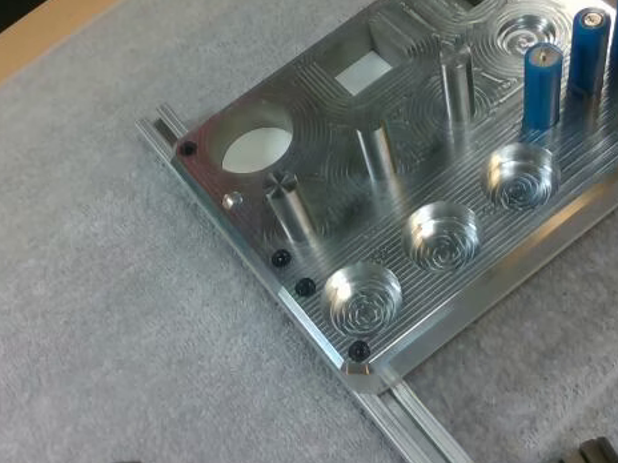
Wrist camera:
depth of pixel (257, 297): 47.7 cm.
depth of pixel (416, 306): 39.1 cm.
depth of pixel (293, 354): 45.3 cm.
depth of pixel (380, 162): 41.7 cm.
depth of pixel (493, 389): 41.6 cm.
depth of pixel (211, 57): 57.9 cm.
